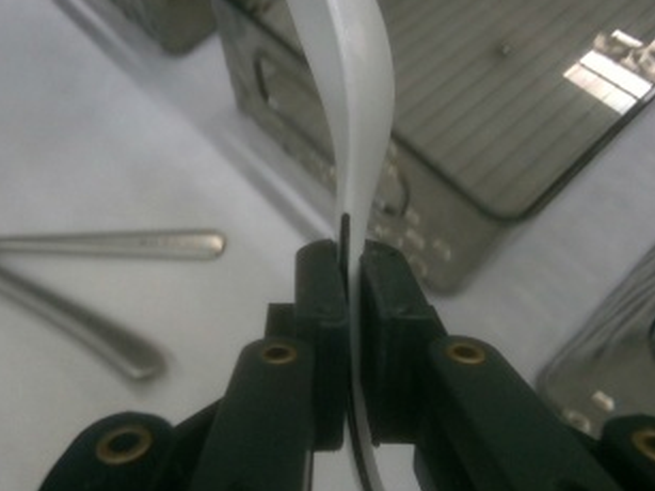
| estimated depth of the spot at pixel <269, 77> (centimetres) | 19 |
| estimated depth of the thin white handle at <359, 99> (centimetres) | 10 |
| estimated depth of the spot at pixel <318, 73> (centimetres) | 10 |
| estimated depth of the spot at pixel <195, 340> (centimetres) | 19 |
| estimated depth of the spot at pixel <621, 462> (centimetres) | 5 |
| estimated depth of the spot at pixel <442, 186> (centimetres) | 14 |
